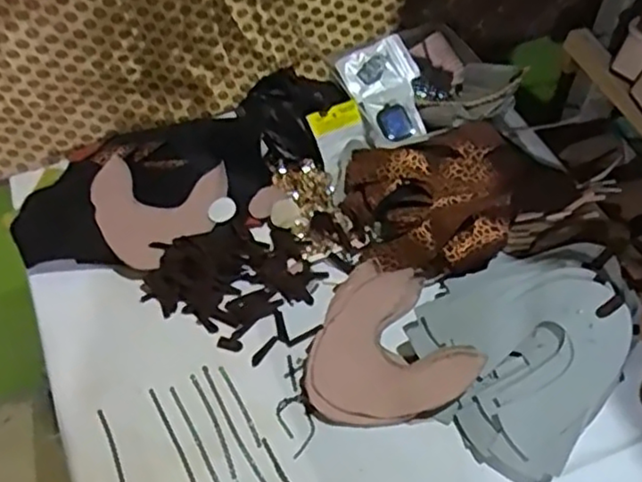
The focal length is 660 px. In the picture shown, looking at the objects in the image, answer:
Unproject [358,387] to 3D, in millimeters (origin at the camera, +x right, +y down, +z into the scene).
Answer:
(39, 155, 701)

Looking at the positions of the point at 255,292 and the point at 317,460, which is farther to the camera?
the point at 255,292

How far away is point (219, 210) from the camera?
83.1cm

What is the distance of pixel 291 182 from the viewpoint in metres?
0.845

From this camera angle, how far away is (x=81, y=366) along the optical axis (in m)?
0.722

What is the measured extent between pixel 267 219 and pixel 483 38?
0.546 m

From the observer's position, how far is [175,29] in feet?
3.020

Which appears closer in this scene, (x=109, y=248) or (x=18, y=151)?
(x=109, y=248)

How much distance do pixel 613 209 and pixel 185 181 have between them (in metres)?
0.569

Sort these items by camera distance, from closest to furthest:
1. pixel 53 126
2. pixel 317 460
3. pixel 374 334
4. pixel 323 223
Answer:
pixel 317 460
pixel 374 334
pixel 323 223
pixel 53 126

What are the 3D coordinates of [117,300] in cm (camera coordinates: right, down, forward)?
(-23.7, 6.9, 76.8)

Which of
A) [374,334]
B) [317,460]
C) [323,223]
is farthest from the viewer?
[323,223]

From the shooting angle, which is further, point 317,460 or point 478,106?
point 478,106

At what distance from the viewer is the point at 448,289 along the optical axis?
742mm

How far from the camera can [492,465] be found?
0.650m

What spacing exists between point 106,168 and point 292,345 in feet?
1.116

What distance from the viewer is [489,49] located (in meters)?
1.147

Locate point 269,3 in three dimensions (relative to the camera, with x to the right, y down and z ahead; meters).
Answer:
(-0.073, -0.339, 0.943)

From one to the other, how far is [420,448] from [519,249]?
266 millimetres

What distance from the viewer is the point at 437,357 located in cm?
70.2

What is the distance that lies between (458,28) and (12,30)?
2.181ft

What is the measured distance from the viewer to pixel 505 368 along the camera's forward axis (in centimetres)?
68.8
